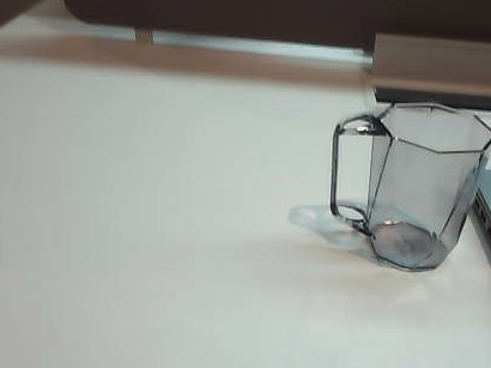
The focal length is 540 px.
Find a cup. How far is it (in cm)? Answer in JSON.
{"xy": [423, 181], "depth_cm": 35.5}
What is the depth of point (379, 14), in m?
0.728
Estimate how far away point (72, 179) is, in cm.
47.0
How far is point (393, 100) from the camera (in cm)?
68.0
